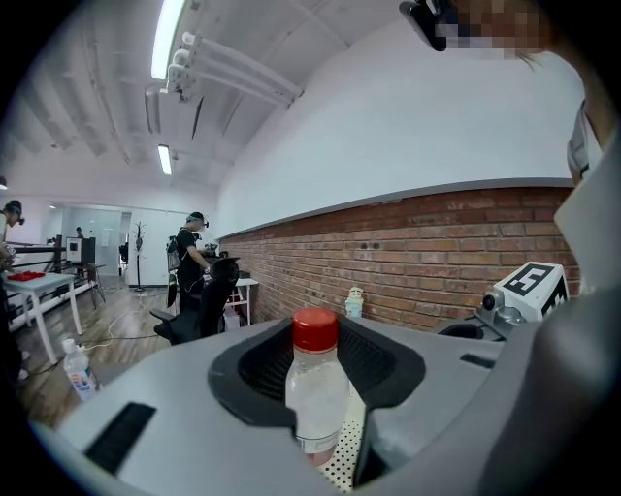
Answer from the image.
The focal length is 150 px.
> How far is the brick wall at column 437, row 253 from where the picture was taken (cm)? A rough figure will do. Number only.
55
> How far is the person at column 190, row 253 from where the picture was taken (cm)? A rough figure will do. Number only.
141
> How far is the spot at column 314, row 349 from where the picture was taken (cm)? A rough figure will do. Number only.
9
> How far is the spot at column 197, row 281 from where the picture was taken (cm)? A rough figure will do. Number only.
149
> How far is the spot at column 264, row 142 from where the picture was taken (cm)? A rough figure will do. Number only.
169
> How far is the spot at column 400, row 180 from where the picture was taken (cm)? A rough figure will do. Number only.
56
